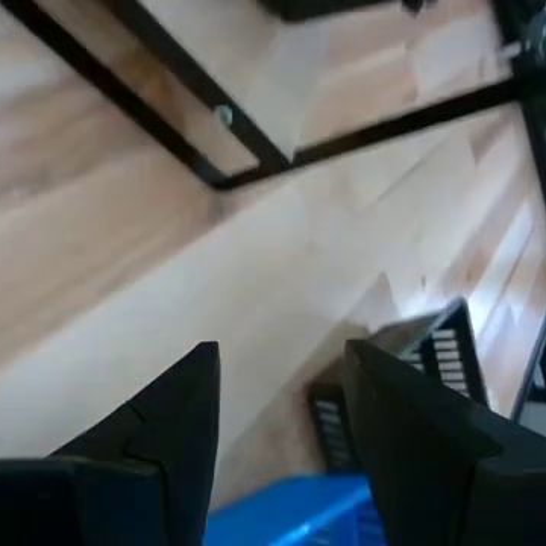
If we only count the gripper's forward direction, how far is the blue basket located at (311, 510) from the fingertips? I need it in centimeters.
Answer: Approximately 4.5 cm.
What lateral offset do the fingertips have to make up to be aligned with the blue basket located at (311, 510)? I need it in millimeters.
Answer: Right by 18 mm.
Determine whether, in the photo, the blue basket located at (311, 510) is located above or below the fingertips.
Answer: Below.
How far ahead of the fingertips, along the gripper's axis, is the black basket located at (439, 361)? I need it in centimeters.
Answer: Approximately 17.2 cm.
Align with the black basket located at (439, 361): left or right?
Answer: Right.
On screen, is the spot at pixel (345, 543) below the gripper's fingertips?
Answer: Yes.
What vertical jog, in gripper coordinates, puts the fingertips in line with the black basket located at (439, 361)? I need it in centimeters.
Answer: Down by 9.7 cm.
